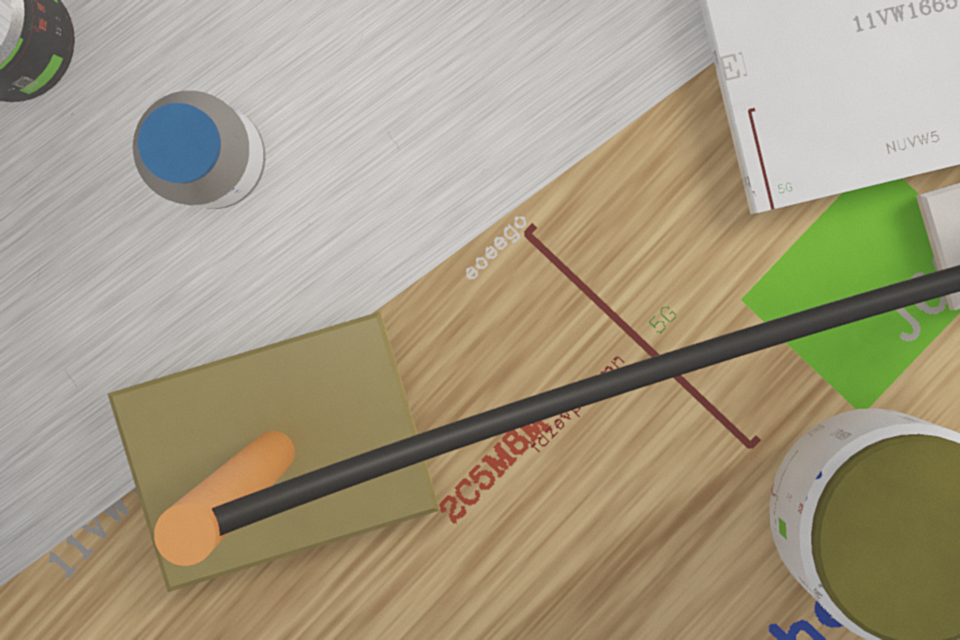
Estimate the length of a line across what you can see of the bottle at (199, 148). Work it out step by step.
Real span ≈ 4.3 cm
Opposite edges: (181, 203), (216, 98)
Apparent span = √((216 − 181)² + (203 − 98)²) = 111 px
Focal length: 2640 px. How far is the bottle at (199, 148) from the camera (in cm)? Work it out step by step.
Distance = focal length × real span ÷ apparent span = 2640 × 4.3 ÷ 111 = 102.3 cm
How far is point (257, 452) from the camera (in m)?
1.00
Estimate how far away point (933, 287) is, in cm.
89.0
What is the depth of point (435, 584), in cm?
113.1
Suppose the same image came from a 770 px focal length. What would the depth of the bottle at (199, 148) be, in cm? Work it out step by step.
Distance = focal length × real span ÷ apparent span = 770 × 4.3 ÷ 111 = 29.8 cm
